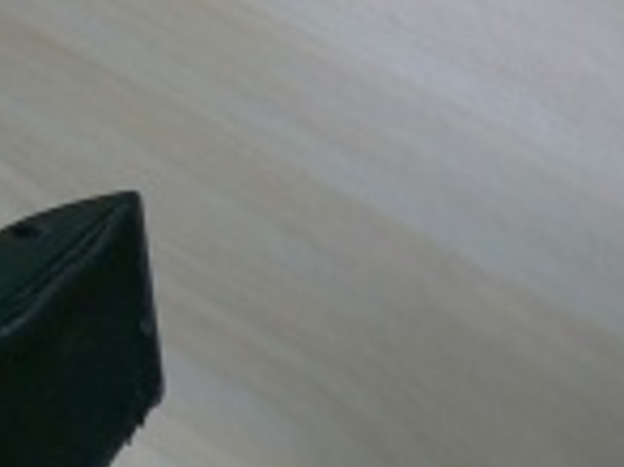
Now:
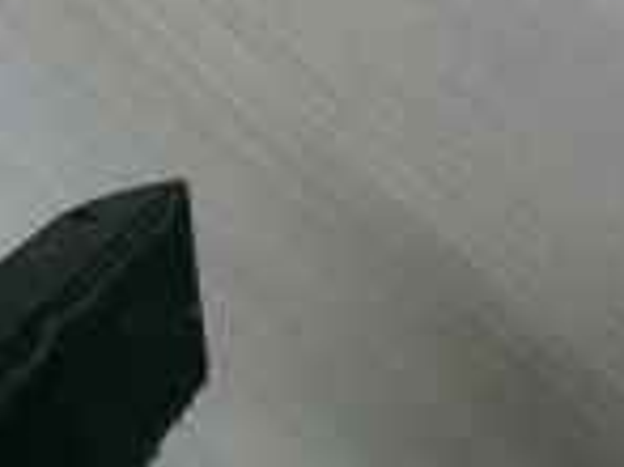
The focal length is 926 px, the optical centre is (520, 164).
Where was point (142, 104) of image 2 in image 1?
[179, 15]
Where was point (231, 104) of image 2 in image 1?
[236, 2]
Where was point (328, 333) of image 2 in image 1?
[327, 122]
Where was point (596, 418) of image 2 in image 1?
[523, 135]
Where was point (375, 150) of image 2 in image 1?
[336, 7]
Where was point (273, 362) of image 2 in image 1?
[293, 149]
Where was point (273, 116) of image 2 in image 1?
[265, 3]
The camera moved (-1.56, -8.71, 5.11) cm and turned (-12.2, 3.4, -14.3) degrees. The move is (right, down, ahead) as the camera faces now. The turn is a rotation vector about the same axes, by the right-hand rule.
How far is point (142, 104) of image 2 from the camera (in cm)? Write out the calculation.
Same point in image 1: (179, 15)
Lens distortion: small
Corrected for the turn = (179, 15) rotated by (12.2, -3.4, 14.3) degrees = (167, -299)
Parallax in y = -299 - 104 = -403 px
Pixels from centre = -299 - 164 = -463 px
Depth = (focal length × move down - pixels from centre × move ahead) / parallax = (926 × (-8.71) - (-463) × 5.11) / (-403) = (-8065.46 - (-2365.93)) / (-403) = -5699.53 / (-403) = 14.1 cm
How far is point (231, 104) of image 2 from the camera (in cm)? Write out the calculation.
Same point in image 1: (236, 2)
Lens distortion: small
Corrected for the turn = (236, 2) rotated by (12.2, -3.4, 14.3) degrees = (232, -297)
Parallax in y = -297 - 104 = -401 px
Pixels from centre = -297 - 164 = -461 px
Depth = (focal length × move down - pixels from centre × move ahead) / parallax = (926 × (-8.71) - (-461) × 5.11) / (-401) = (-8065.46 - (-2355.71)) / (-401) = -5709.75 / (-401) = 14.2 cm
